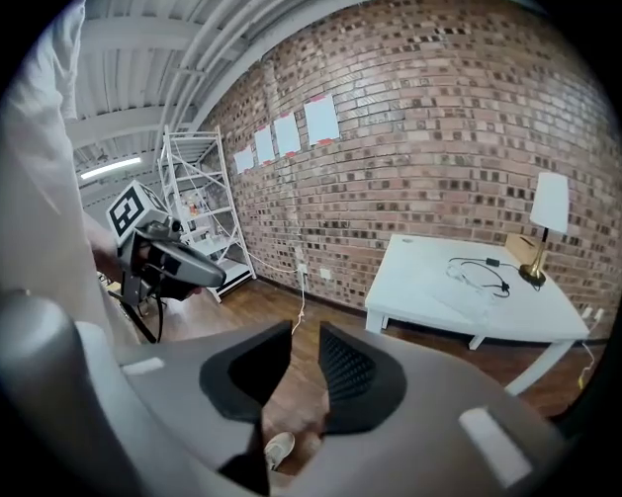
Prompt: depth from camera for the white table located at (428, 293)
Response: 14.1 inches or so.

Prompt: Could you estimate how far the spot at pixel (311, 288) is from the camera?
Response: Around 56.4 inches.

Prompt: I'm trying to tell which is farther from the camera, the spot at pixel (246, 140) or the spot at pixel (219, 202).
Response: Looks like the spot at pixel (219, 202).

Prompt: Which one's nearer, the spot at pixel (373, 277) or the spot at pixel (306, 283)?
Response: The spot at pixel (373, 277), I think.

Prompt: which one closer to camera, the spot at pixel (420, 289) or the spot at pixel (300, 118)?
Response: Going with the spot at pixel (420, 289).

